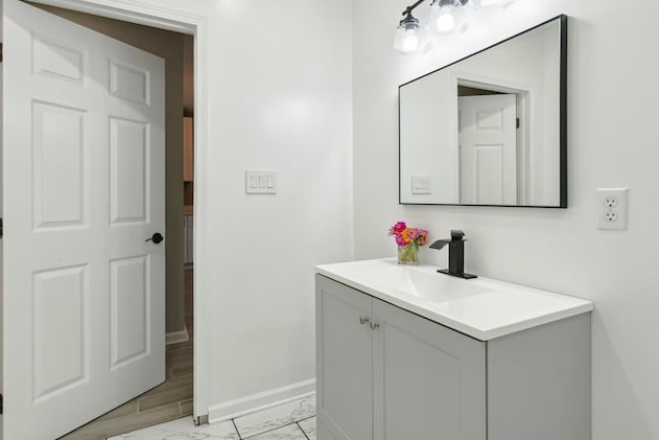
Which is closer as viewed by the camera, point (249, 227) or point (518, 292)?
point (518, 292)

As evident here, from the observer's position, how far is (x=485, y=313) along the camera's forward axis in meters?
1.01

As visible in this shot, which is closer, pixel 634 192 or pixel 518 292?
pixel 634 192

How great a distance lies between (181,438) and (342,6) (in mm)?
2469

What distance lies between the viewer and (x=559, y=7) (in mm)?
1186

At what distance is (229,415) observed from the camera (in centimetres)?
193

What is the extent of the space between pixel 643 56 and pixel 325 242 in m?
1.60

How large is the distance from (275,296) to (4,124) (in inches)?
56.0

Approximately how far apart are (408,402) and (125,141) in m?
1.90

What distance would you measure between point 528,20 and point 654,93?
0.49m

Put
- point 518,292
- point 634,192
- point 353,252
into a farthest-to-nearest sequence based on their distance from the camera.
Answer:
point 353,252
point 518,292
point 634,192

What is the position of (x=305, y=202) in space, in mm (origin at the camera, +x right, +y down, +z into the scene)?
(-137, -101, 2133)

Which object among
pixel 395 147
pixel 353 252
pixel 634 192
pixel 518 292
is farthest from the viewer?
pixel 353 252

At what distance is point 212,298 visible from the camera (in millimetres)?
1886

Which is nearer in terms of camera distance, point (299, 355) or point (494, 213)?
point (494, 213)

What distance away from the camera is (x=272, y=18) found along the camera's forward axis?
2.00 metres

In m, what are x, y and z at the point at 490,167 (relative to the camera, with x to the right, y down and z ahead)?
(0.61, -0.20, 1.43)

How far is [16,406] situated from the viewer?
1.61 metres

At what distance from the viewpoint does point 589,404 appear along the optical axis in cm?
111

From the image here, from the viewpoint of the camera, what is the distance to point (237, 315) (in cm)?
196

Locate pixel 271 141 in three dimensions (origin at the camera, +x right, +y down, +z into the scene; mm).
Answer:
(-315, -421, 2011)

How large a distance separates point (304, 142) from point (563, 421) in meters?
1.67

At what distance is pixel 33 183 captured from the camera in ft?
5.41
